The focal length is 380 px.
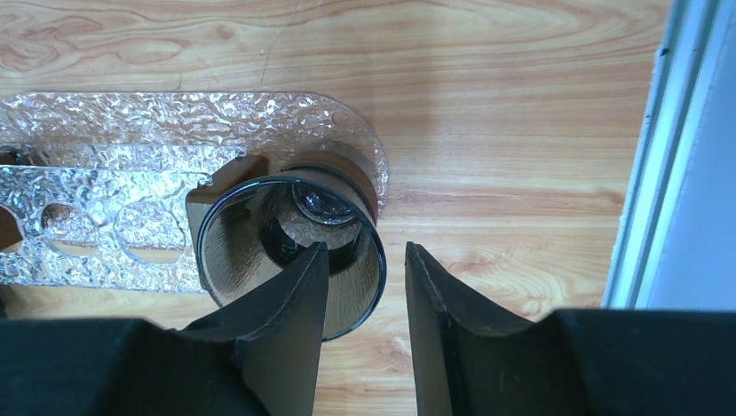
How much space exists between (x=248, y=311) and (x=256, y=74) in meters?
0.201

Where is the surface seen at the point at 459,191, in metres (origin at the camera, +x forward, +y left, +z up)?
(0.264, -0.063, 0.012)

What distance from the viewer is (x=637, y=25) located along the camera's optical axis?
0.218 m

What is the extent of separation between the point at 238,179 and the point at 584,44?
0.218 meters

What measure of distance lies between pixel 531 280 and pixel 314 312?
0.224 m

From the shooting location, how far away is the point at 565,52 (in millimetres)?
227

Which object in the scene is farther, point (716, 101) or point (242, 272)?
point (716, 101)

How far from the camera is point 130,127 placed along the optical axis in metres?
0.260

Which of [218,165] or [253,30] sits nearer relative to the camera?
[253,30]

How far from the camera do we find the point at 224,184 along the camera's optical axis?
0.664 ft

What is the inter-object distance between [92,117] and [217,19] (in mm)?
113

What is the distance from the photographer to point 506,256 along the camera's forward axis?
0.281 meters

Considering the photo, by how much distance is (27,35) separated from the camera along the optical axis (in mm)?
242

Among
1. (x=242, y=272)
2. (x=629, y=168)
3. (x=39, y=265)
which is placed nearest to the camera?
(x=242, y=272)

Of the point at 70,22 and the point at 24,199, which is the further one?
the point at 70,22

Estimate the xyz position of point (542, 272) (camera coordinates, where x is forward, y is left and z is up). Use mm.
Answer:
(285, -130, -48)

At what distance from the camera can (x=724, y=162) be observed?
0.248 m

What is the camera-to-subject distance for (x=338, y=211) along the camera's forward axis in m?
0.263

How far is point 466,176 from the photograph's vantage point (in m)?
0.260

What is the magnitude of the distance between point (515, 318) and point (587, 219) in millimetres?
225

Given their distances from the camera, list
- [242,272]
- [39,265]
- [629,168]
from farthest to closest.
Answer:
[629,168] > [39,265] > [242,272]

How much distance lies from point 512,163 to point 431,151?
55 mm

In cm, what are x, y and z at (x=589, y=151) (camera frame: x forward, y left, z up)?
(24.8, -14.5, 3.7)
